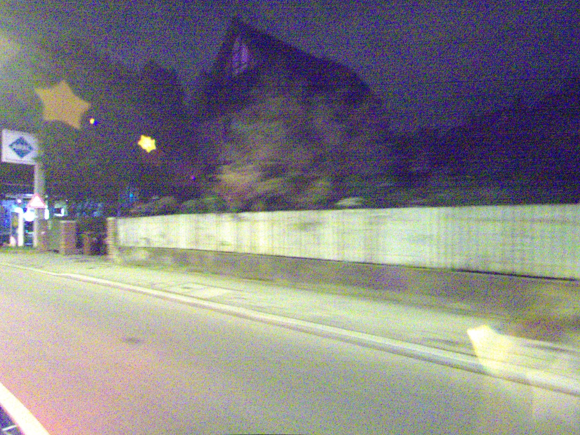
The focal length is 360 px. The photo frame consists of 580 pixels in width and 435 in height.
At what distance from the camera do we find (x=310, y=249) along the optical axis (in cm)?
734

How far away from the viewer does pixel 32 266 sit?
40.2 ft

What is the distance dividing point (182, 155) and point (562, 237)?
2907 cm

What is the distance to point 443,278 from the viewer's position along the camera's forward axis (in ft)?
18.8

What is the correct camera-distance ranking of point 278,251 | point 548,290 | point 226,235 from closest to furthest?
1. point 548,290
2. point 278,251
3. point 226,235

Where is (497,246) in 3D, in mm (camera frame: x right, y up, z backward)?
(2965, -400, -5382)

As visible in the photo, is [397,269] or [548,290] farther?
[397,269]

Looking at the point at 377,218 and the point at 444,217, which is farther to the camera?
the point at 377,218

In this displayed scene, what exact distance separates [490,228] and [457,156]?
25.0 metres

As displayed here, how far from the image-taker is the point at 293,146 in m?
7.80

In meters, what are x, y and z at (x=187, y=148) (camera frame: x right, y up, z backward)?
(-9.20, 5.99, -31.89)

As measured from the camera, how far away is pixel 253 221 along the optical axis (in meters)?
8.33

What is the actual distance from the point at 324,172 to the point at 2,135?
19317mm

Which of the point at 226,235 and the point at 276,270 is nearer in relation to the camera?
the point at 276,270

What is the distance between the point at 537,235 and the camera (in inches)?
205

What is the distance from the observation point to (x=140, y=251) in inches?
439

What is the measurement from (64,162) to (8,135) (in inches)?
185

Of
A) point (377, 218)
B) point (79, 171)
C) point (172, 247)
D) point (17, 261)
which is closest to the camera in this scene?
point (377, 218)

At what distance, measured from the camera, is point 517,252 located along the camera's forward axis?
5385 millimetres

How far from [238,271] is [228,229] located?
3.52ft

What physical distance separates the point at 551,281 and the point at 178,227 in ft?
27.6

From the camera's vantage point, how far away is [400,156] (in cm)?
812

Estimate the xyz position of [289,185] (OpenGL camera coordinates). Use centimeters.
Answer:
(-2, 68, -776)
